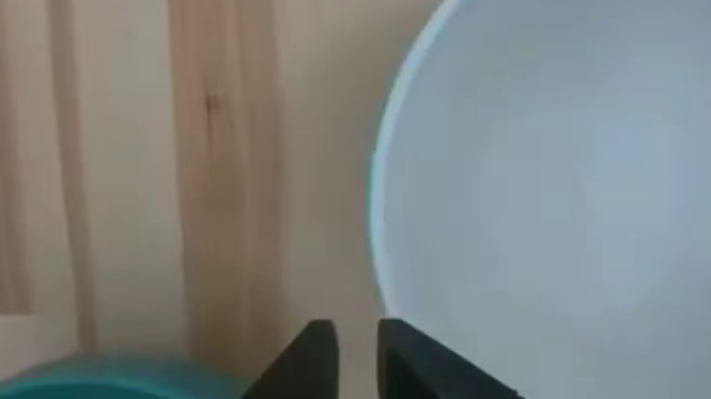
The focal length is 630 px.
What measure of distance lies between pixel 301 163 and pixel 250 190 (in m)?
0.021

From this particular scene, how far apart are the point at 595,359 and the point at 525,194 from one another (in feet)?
0.178

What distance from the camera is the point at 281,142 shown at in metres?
0.230

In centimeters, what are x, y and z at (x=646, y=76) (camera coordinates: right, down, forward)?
(8.9, -3.8, 20.6)

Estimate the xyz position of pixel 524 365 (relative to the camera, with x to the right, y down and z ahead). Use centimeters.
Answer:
(4.8, 4.8, 18.5)

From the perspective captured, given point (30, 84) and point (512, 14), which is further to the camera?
point (30, 84)

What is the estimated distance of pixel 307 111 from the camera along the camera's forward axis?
9.03 inches

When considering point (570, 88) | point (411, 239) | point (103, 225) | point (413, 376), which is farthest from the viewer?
point (103, 225)

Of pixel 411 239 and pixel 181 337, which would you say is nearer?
pixel 411 239

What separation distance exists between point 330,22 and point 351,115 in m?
0.033

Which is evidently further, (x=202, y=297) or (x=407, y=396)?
(x=202, y=297)

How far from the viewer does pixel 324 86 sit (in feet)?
0.750

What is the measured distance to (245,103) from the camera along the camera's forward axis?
0.227 meters

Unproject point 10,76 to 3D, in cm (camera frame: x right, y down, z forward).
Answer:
(-12.5, -4.5, 21.9)

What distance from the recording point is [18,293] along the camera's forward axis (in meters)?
0.231

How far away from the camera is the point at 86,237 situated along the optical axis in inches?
9.04

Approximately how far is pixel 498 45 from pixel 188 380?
139mm

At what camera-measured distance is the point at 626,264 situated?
209 millimetres

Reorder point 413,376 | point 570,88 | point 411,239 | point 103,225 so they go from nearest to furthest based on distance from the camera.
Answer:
point 413,376, point 411,239, point 570,88, point 103,225

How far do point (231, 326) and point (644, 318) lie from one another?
0.467 ft

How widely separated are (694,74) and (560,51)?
0.136 ft

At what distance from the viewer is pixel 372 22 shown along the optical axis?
22.7 centimetres

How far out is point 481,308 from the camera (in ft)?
0.619
